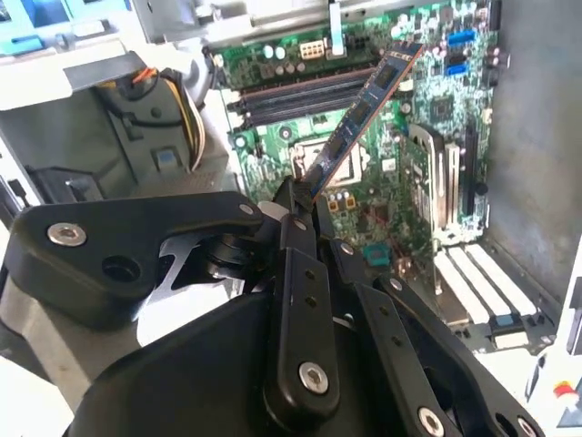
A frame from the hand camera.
For the ram @ <364, 109> and point <222, 22>, which is farther from the camera?
A) the ram @ <364, 109>
B) point <222, 22>
Answer:
B
How far does the camera sit from the green motherboard @ <400, 209>?
A) 26.4 cm
B) 18.2 cm
C) 55.8 cm
D) 38.4 cm
Answer:
D
distance from camera to point <243, 34>?
A) 30.5 cm
B) 18.9 cm
Answer:
A
